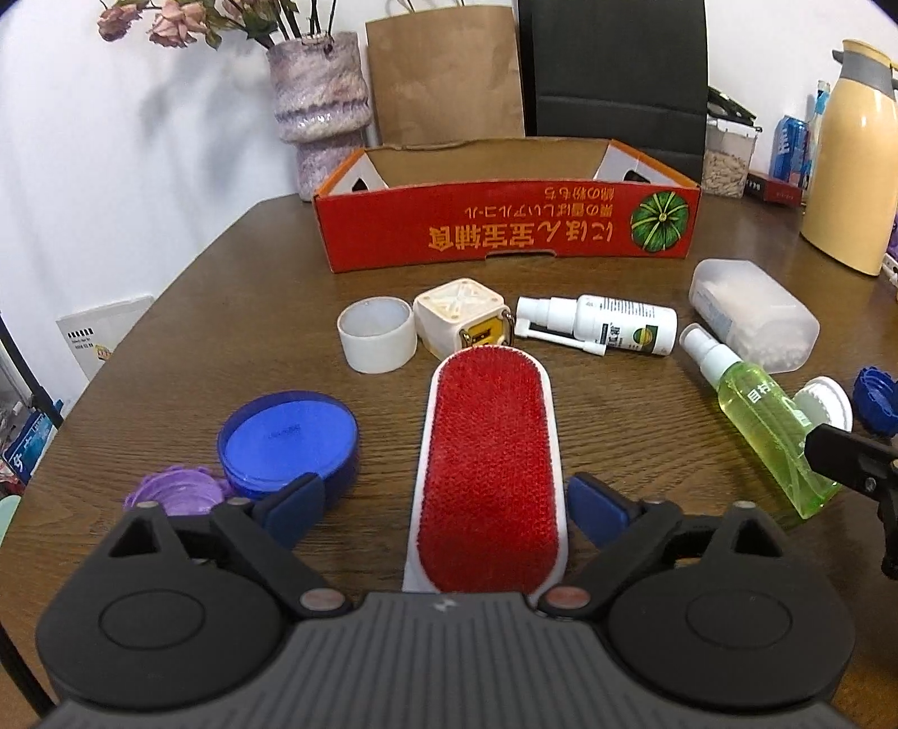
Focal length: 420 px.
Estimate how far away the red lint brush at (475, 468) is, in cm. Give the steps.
Real span ≈ 5.3 cm
Edge pixels: (418, 467), (561, 471)
Apparent span = √((561 - 418)² + (471 - 467)²) = 143 px
Distance from the camera = focal length × real span / apparent span = 420 × 5.3 / 143 = 15.6 cm
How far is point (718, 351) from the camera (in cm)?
19.4
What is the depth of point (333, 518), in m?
0.17
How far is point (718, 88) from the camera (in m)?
0.47
